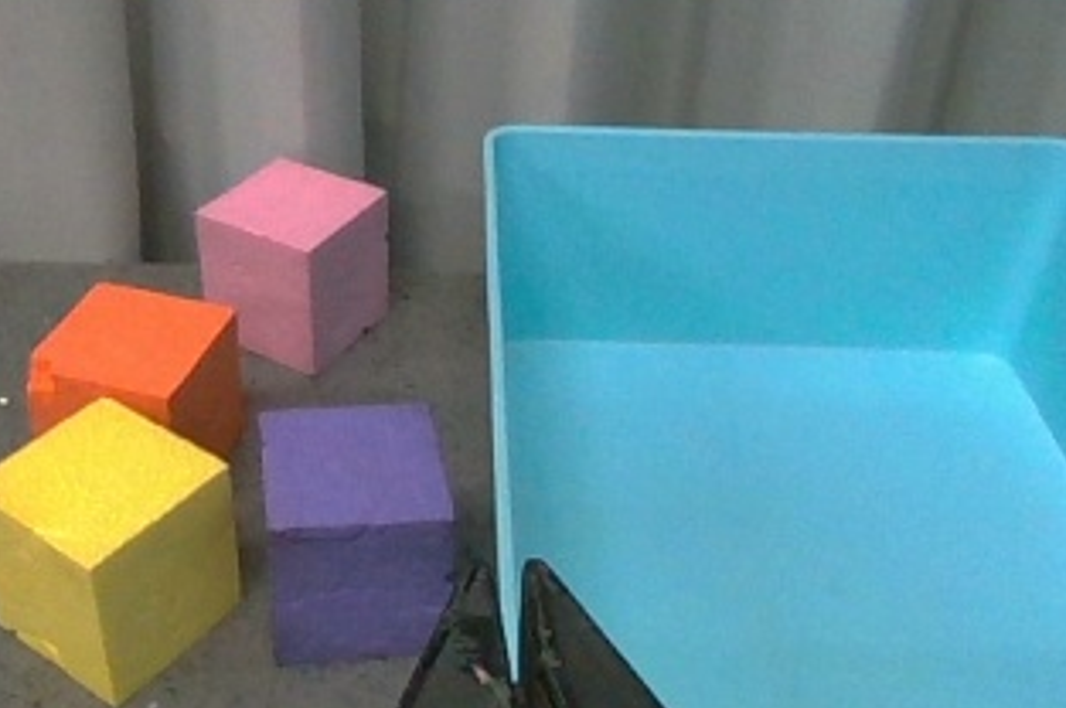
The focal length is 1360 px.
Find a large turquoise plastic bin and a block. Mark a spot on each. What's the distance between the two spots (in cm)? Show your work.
Large turquoise plastic bin: at (928, 481), depth: about 51.3 cm
Block: at (103, 522), depth: about 40.4 cm
Difference in the image plane: about 29.2 cm
Depth difference = 51.3 - 40.4 = 10.9 cm
Total distance = sqrt(difference in the image plane^2 + depth difference^2) = sqrt(29.2^2 + 10.9^2) = 31.2 cm
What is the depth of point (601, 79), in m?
0.623
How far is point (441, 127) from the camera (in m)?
0.660
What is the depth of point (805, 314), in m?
0.582
